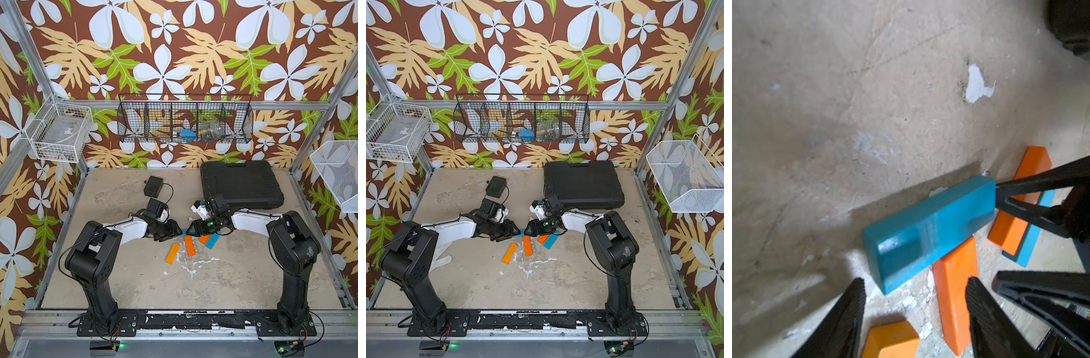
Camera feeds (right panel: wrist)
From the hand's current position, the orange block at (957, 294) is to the right.
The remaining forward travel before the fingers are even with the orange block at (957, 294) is 0.024 m.
